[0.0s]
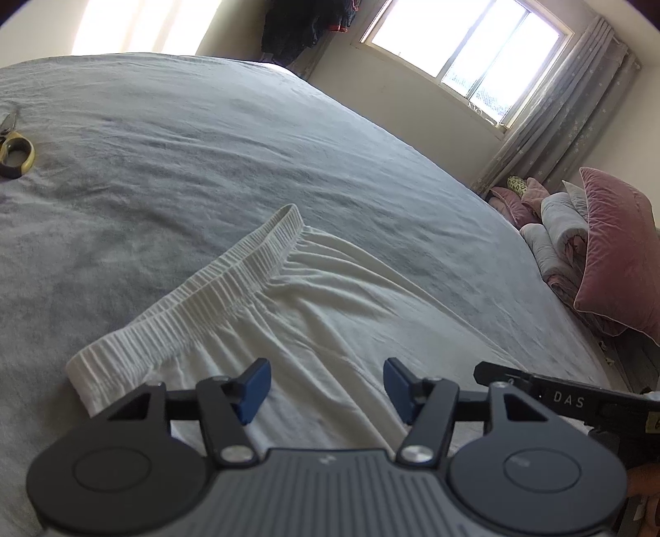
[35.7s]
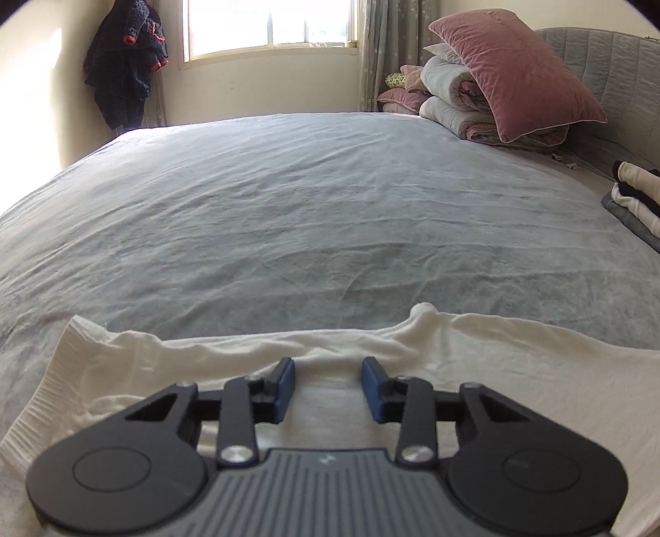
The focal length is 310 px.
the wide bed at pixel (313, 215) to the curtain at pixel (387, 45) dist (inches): 91.6
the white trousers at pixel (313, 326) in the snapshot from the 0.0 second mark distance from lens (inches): 8.3
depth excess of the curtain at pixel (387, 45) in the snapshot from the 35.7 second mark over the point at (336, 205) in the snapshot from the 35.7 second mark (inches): 55.0
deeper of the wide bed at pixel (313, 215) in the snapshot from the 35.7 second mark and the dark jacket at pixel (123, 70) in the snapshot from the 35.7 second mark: dark jacket
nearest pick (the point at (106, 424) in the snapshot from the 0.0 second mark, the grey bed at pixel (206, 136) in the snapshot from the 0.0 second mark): point at (106, 424) in the snapshot from the 0.0 second mark
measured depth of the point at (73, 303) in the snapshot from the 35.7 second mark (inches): 8.5
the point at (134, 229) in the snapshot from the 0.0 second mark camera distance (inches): 7.5
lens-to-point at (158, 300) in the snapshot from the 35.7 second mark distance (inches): 8.8
